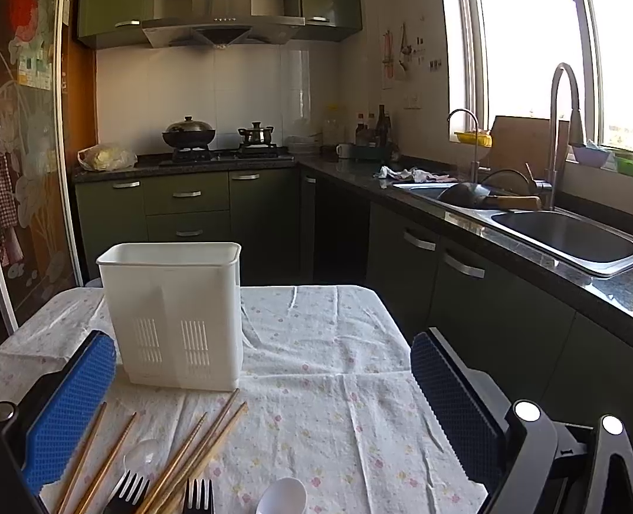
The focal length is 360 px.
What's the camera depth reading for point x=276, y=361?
0.44 m.
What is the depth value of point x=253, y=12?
2.08 m.
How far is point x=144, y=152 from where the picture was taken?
2.20 m.
